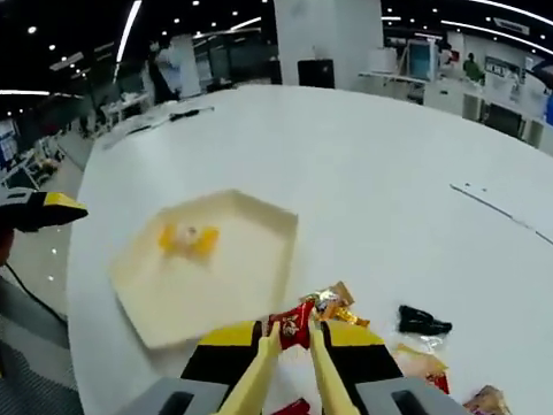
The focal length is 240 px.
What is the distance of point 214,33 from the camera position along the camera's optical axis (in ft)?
15.135

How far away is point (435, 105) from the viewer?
172.9cm

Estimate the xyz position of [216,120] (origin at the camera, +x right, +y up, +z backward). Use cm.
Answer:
(-21.9, 31.6, -82.5)

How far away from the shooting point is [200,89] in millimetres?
5167

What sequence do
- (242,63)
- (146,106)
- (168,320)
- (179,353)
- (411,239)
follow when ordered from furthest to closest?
(242,63), (146,106), (411,239), (168,320), (179,353)

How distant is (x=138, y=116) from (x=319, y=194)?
135.3 centimetres

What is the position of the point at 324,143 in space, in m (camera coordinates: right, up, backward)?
(0.104, 0.141, -0.512)

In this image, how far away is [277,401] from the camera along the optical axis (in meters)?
0.138

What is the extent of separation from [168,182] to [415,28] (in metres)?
5.967

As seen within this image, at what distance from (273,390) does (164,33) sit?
6401mm

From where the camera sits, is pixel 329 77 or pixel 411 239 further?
pixel 329 77

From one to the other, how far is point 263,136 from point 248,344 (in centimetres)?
56.6

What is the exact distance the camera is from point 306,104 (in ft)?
2.845

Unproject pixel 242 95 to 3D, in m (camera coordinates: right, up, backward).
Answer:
(-0.195, 0.612, -1.232)

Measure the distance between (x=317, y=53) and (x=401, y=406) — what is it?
3.050 metres

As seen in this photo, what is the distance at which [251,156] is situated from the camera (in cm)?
49.3

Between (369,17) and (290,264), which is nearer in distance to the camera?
(290,264)

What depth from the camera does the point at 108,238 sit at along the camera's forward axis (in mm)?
328

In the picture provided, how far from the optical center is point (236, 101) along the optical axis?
109.1cm

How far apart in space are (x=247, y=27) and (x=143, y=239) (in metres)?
5.919

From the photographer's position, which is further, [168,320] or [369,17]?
[369,17]

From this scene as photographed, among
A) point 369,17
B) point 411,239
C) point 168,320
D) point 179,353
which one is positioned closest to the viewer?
point 179,353

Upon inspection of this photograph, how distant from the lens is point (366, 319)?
0.610 feet
